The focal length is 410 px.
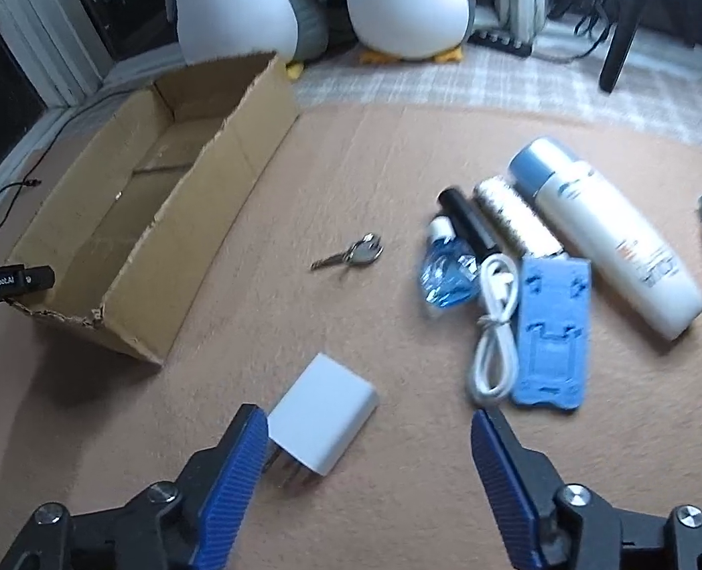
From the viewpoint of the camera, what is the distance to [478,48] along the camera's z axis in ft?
1.24

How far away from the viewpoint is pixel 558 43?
35.8cm

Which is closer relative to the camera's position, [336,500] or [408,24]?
[336,500]

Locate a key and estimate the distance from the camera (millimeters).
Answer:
(353,255), 246 millimeters

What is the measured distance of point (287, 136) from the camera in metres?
0.34

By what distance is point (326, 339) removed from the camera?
22.3 cm

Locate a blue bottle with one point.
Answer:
[443,275]

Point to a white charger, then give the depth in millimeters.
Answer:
(323, 420), 175 millimeters

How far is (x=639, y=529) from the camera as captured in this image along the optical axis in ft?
0.19

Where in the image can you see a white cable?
(494, 329)

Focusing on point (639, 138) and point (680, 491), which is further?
point (639, 138)

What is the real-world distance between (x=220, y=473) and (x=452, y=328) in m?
0.15

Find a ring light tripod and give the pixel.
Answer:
[627, 7]

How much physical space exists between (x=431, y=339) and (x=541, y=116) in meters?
0.21

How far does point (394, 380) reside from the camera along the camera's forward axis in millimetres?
202

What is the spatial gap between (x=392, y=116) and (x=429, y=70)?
0.09 metres

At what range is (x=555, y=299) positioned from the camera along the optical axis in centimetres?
19.0

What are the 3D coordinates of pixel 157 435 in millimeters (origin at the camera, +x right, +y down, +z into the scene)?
(-114, 87, 212)

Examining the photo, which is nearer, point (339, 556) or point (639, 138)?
point (339, 556)

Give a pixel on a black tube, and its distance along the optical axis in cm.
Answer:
(467,218), 23.0 cm

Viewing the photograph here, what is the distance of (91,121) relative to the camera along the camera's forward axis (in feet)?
1.70

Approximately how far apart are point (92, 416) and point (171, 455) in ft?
0.26

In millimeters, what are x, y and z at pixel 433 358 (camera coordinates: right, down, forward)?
(41, 37, 204)
